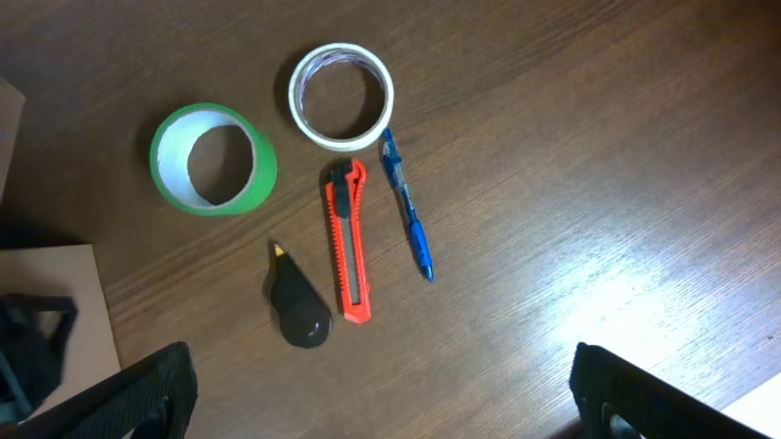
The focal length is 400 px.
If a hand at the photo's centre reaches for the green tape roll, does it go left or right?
left
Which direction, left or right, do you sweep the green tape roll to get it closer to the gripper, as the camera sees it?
right
